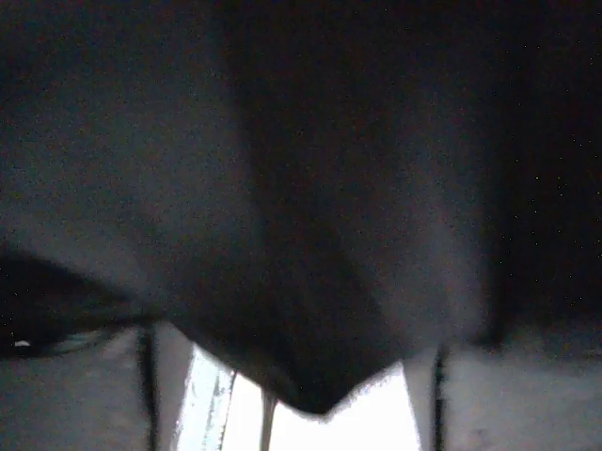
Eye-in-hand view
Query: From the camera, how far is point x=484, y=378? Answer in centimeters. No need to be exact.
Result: roughly 6cm
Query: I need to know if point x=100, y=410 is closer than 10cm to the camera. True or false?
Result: true
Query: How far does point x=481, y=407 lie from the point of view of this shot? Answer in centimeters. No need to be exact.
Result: roughly 6cm
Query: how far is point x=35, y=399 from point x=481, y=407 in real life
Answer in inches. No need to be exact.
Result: roughly 3in
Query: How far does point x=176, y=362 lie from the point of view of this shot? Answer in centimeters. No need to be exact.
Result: roughly 10cm
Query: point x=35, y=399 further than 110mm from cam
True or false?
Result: false
